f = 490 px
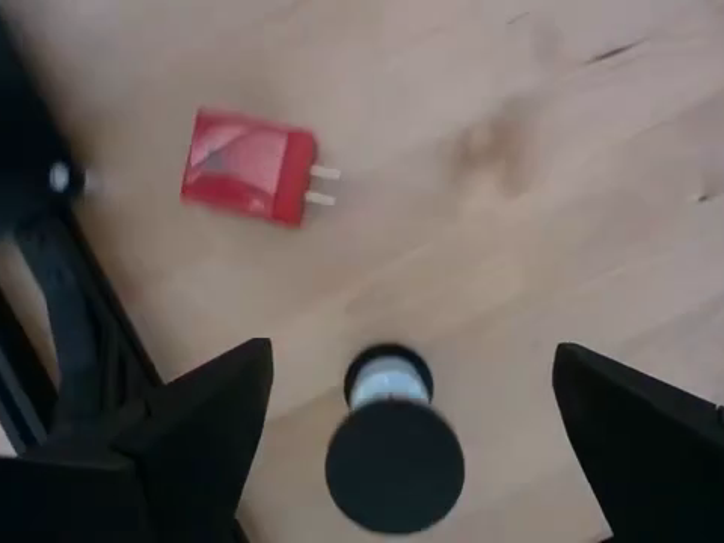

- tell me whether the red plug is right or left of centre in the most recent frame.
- left
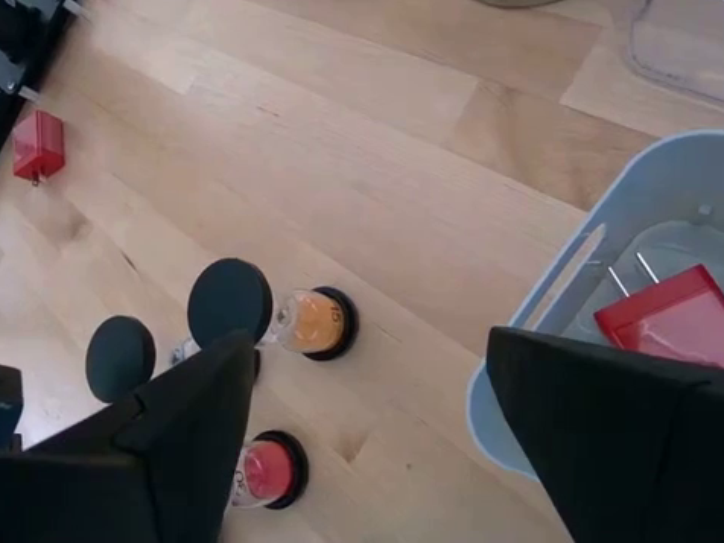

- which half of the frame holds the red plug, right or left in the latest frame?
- right
